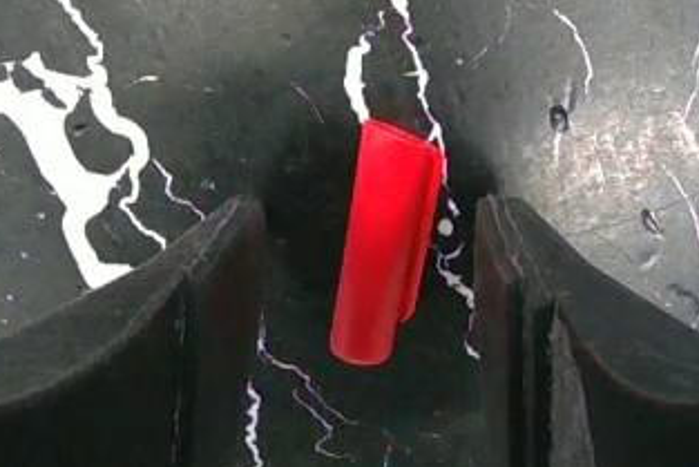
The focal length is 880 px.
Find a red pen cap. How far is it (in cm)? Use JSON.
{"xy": [398, 166], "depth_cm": 14.3}
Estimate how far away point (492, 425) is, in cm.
12.7
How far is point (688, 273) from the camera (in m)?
0.16
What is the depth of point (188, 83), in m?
0.15
